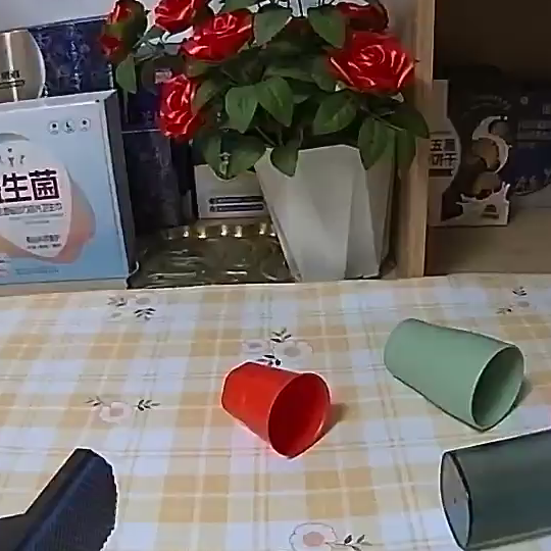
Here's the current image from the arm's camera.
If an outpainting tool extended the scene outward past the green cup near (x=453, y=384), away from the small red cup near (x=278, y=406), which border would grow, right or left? right
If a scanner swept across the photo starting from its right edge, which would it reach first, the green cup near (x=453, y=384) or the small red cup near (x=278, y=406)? the green cup
